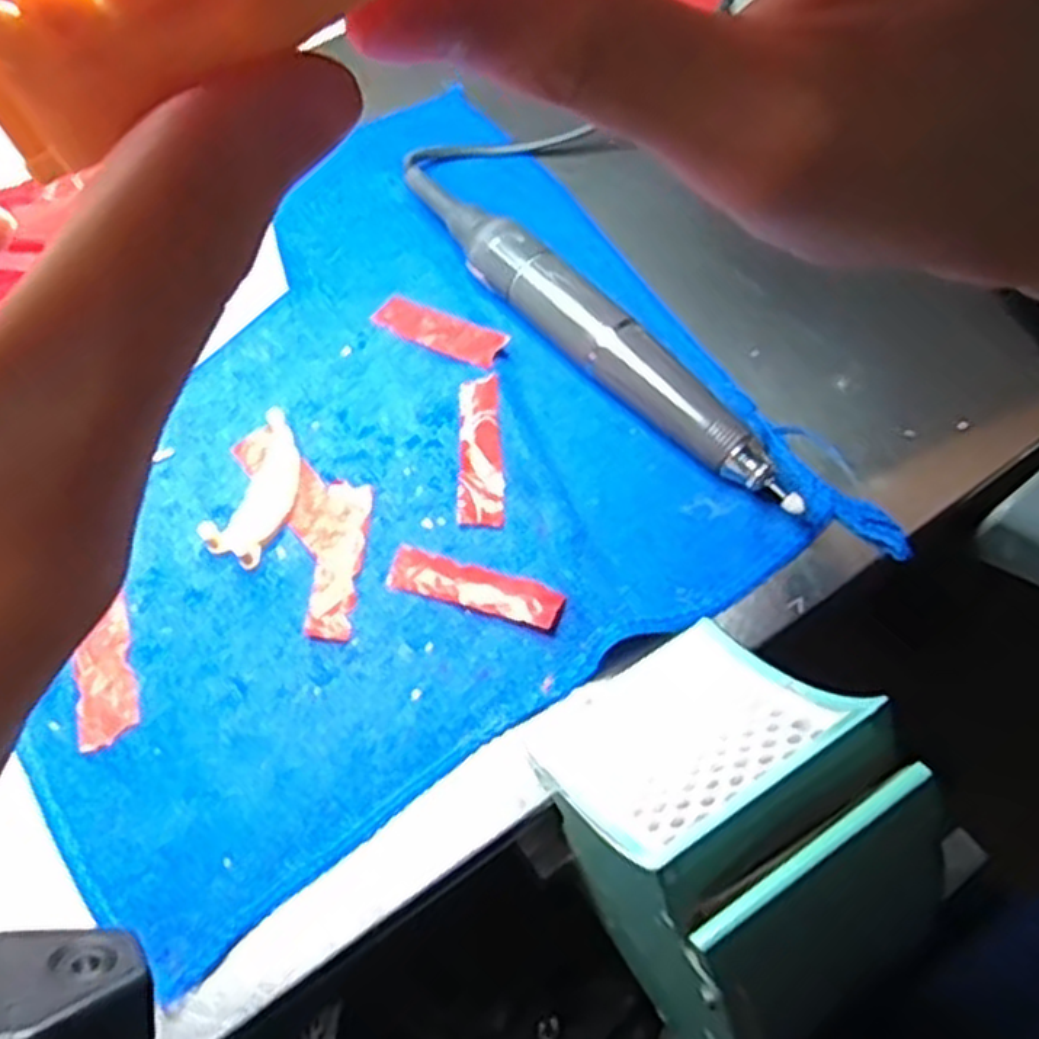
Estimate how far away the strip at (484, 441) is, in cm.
36.6
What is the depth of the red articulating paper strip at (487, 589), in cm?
34.2
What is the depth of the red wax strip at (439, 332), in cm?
39.9
